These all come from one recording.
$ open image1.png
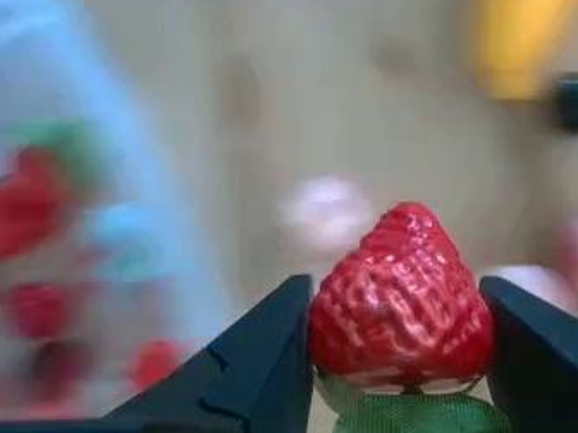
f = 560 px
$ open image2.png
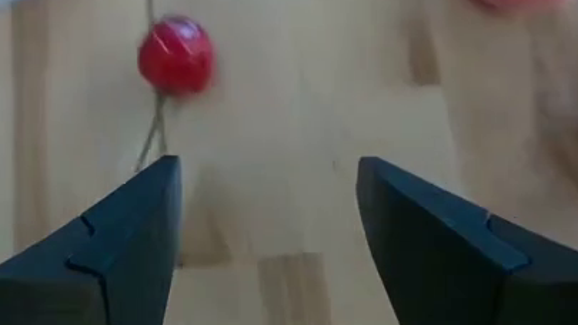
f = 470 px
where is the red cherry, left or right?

left

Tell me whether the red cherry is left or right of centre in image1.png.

left

